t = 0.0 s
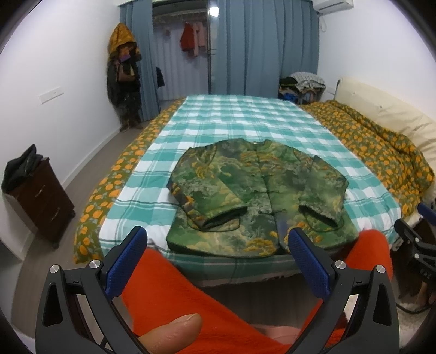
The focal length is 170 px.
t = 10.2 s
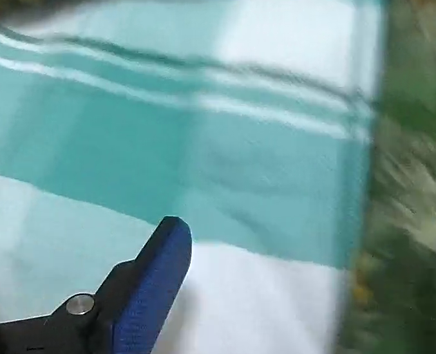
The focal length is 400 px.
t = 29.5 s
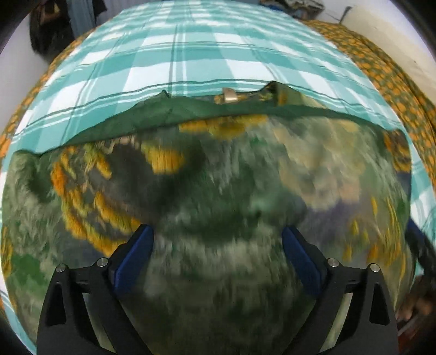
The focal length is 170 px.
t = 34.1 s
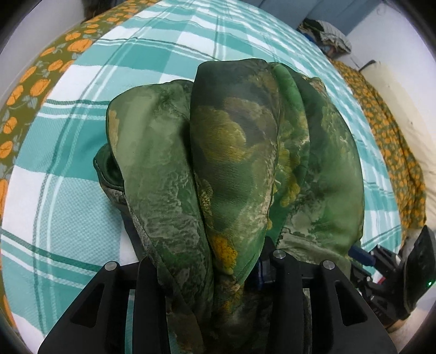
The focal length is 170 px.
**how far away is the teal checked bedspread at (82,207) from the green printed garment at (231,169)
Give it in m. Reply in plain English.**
distance from the green printed garment at (231,169) to the teal checked bedspread at (82,207) is roughly 0.14 meters

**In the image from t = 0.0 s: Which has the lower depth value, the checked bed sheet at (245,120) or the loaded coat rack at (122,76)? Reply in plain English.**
Depth-wise, of the checked bed sheet at (245,120) and the loaded coat rack at (122,76), the nearer is the checked bed sheet.

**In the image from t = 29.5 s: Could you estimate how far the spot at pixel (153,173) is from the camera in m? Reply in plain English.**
The photo places the spot at pixel (153,173) at a depth of 0.12 meters.

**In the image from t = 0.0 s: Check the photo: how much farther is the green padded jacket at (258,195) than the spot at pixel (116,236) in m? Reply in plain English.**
Subtracting the depth of the spot at pixel (116,236) from that of the green padded jacket at (258,195) gives 0.10 meters.

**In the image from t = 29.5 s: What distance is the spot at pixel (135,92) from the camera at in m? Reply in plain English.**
From the look of it, the spot at pixel (135,92) is 0.20 meters from the camera.

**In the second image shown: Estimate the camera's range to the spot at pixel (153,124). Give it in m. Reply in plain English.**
Measured from the camera, the spot at pixel (153,124) is 0.20 meters away.

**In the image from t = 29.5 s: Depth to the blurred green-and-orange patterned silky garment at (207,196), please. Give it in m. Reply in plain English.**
From where the picture was taken, the blurred green-and-orange patterned silky garment at (207,196) is about 0.12 meters away.

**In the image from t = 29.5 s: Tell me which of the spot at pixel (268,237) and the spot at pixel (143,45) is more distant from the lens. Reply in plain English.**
Between the spot at pixel (268,237) and the spot at pixel (143,45), the object deeper in the scene is the spot at pixel (143,45).

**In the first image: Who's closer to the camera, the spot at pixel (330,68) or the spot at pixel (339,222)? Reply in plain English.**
Of the spot at pixel (330,68) and the spot at pixel (339,222), nearest the camera position is the spot at pixel (339,222).

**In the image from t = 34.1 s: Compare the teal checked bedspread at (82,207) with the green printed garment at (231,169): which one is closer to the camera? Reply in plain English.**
Comparing how far the teal checked bedspread at (82,207) and the green printed garment at (231,169) are from the camera, the nearer is the green printed garment.

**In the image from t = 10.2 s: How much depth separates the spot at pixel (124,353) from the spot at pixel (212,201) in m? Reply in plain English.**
The range offset of the spot at pixel (212,201) beyond the spot at pixel (124,353) is 0.10 meters.

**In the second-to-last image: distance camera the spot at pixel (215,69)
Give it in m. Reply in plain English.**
The spot at pixel (215,69) sits 0.24 meters from the camera.

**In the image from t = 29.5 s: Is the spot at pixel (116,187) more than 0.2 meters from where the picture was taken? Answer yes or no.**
no

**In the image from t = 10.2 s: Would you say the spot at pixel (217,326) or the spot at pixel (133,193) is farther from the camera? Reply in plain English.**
Between the spot at pixel (217,326) and the spot at pixel (133,193), the one lying at greater depth is the spot at pixel (133,193).

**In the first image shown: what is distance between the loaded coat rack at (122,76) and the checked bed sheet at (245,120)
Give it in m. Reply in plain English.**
The distance separating the loaded coat rack at (122,76) and the checked bed sheet at (245,120) is roughly 1.91 meters.

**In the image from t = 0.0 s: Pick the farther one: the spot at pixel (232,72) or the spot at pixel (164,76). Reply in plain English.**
Comparing the spot at pixel (232,72) with the spot at pixel (164,76), the object at greater depth is the spot at pixel (164,76).

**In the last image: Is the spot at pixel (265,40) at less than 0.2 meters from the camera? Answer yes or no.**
no

